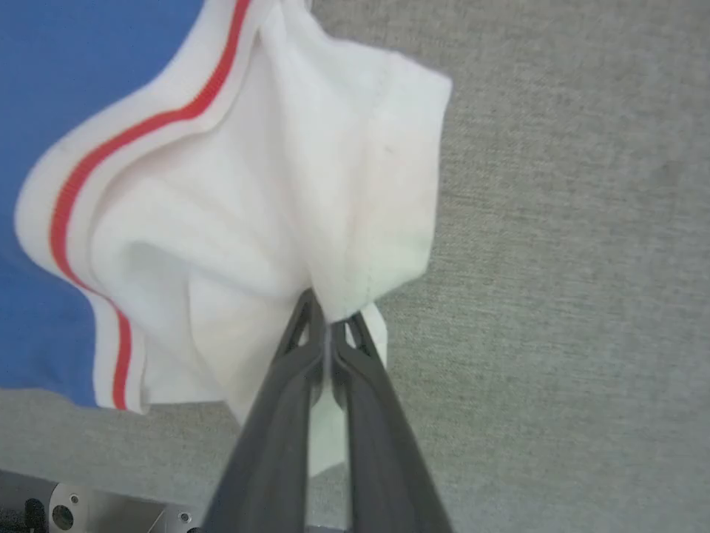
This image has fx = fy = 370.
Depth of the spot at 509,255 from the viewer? Somewhere near 11.0 cm.
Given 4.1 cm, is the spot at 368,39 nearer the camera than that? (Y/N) N
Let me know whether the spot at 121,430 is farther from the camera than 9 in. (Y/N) N
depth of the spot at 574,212 Somewhere near 11.0 cm.
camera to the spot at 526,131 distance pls 10.5 cm, roughly.
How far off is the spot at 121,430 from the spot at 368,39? ~15.0 cm
